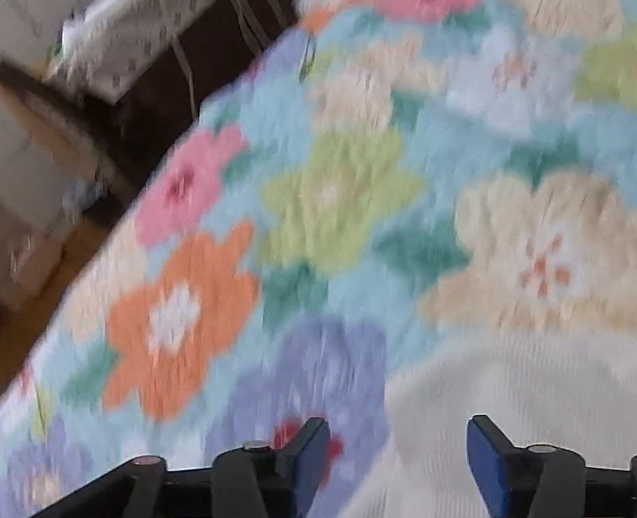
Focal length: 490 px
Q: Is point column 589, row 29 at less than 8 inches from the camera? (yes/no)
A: no
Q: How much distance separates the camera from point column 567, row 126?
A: ~12.0 inches
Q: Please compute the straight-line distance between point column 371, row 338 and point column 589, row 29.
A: ~12.6 inches
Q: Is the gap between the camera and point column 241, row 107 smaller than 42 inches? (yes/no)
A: yes
